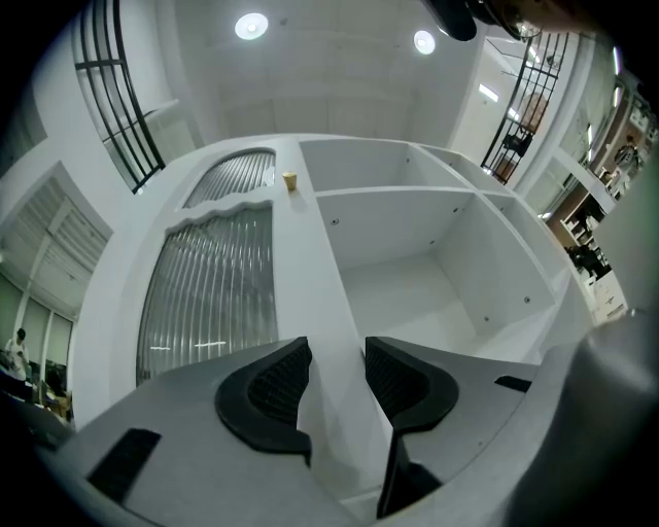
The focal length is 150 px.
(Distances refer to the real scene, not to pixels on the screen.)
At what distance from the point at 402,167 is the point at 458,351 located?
2.093 feet

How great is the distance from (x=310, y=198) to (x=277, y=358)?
150 millimetres

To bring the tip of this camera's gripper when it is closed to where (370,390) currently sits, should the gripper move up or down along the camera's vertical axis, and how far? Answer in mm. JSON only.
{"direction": "down", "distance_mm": 35}

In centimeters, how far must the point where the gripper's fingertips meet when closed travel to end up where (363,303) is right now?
28.4

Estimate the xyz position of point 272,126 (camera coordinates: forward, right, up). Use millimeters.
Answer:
(2443, -1239, 2794)

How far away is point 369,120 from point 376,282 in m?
4.241

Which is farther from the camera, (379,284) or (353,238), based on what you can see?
(379,284)

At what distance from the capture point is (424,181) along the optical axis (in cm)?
43.7

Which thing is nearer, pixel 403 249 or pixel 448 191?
pixel 448 191

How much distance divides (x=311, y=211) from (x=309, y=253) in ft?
0.159

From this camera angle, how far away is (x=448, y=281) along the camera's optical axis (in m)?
0.418

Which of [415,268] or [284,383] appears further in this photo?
[415,268]

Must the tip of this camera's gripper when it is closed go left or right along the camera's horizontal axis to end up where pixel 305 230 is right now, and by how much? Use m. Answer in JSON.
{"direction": "left", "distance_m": 0.034}

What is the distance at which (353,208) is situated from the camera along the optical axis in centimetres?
25.8

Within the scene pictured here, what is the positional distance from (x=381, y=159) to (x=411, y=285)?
445mm

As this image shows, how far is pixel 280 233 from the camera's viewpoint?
0.457ft

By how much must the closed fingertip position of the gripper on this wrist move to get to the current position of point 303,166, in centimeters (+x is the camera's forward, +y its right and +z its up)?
(8.6, -5.0, 18.9)

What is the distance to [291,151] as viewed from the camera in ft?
0.740

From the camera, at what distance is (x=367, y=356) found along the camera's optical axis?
0.309 feet

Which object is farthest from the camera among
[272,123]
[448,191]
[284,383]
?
[272,123]

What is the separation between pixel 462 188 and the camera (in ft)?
0.934

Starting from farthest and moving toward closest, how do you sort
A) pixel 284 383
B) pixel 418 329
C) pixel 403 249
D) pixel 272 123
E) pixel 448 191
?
pixel 272 123 → pixel 403 249 → pixel 418 329 → pixel 448 191 → pixel 284 383

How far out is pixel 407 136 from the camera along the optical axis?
3.258 m

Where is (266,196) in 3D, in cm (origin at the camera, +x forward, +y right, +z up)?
(17.2, -8.1, 8.1)

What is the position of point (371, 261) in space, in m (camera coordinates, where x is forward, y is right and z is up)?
(0.432, 0.108, 0.002)

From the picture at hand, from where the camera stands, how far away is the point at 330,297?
116 millimetres

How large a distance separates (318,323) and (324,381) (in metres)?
0.041
